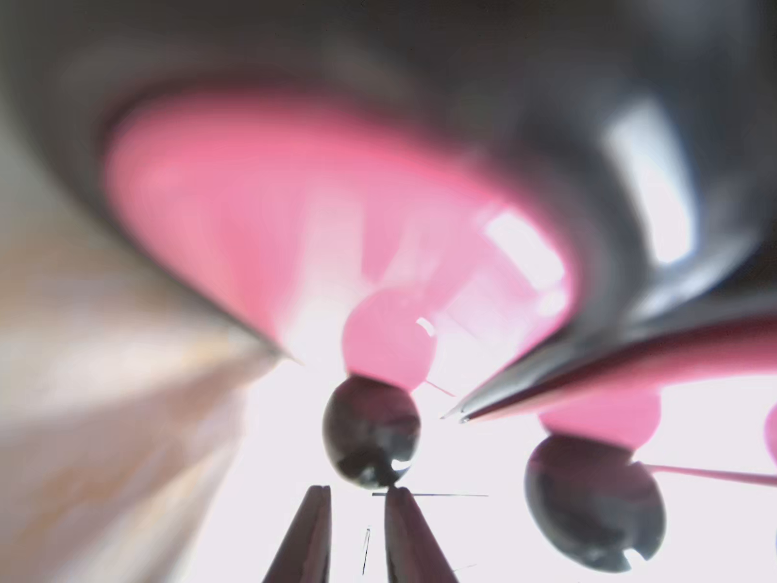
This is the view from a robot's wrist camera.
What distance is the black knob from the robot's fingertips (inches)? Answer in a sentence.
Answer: Right now, the black knob is 0.9 inches from the gripper tips.
